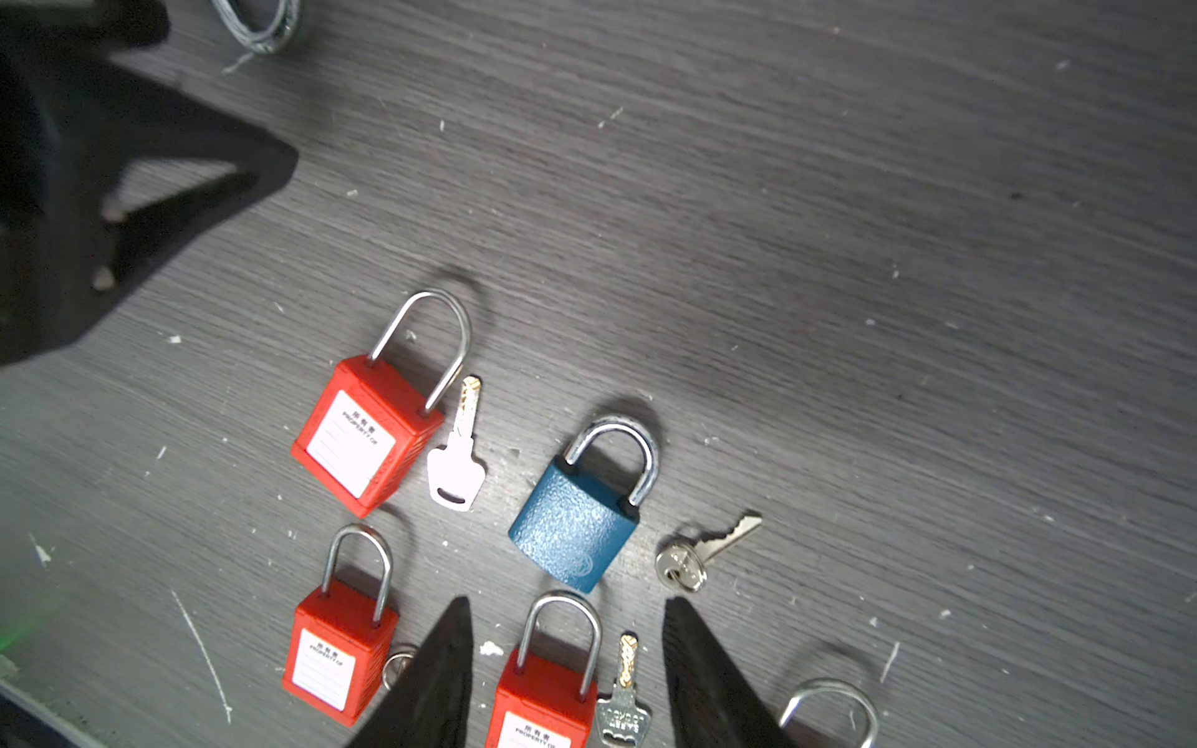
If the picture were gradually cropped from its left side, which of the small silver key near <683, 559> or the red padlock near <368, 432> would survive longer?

the small silver key

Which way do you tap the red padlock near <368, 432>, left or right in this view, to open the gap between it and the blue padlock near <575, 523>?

left

